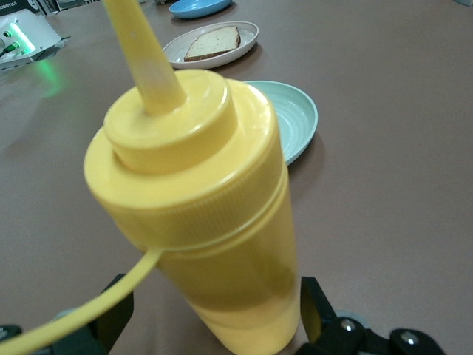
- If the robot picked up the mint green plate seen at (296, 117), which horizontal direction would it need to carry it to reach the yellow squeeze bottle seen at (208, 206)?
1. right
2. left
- 2. left
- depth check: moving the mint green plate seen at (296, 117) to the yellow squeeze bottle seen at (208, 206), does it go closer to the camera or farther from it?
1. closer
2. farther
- 1. closer
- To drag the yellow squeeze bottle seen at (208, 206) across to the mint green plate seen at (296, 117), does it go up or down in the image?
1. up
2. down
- 1. up
